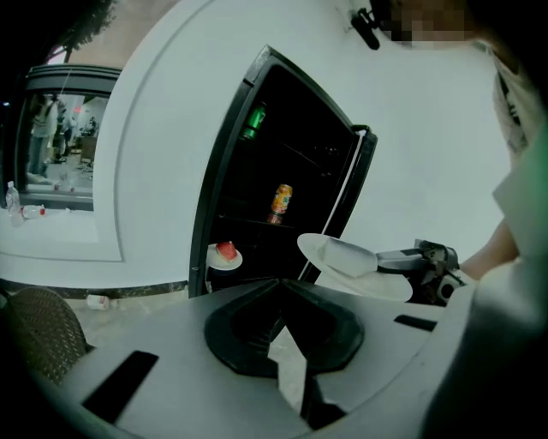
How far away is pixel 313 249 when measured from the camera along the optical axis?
13.8 centimetres

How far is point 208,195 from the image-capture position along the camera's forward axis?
8.15 inches

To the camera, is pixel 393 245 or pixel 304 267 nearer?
pixel 304 267

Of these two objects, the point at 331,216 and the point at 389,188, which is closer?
the point at 331,216

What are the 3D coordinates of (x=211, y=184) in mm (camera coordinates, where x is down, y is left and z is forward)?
(-58, 112, 203)

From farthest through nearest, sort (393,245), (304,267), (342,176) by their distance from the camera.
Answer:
1. (393,245)
2. (304,267)
3. (342,176)

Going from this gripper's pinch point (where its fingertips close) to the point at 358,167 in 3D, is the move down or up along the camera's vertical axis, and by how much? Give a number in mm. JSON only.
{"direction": "up", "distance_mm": 204}

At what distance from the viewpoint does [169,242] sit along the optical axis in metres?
0.47

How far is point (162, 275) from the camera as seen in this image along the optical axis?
49.8 centimetres

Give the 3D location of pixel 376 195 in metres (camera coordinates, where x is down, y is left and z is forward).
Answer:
(-0.112, -0.483, 0.542)

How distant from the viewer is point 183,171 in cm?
40.4

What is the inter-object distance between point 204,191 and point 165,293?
2.558ft

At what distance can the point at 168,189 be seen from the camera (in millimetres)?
395

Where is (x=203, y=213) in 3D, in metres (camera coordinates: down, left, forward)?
(-0.010, 0.134, 0.214)

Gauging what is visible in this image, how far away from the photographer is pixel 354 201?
0.35m

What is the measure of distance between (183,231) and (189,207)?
117 millimetres

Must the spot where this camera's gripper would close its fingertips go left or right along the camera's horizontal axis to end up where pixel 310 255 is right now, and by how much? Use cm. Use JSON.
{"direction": "right", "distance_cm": 2.6}

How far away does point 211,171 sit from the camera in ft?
0.64

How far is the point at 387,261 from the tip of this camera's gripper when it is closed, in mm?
134

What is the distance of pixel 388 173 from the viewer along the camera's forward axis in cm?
52.3

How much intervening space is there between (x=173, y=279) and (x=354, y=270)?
820 mm

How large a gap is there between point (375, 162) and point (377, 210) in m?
0.24

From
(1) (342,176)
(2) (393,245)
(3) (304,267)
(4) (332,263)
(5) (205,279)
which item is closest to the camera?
(4) (332,263)

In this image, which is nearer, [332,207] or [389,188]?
[332,207]

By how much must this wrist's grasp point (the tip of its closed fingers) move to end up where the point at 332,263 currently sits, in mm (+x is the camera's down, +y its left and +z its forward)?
(-8, -47, 11)

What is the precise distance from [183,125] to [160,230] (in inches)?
16.38

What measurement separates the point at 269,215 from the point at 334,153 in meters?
0.32
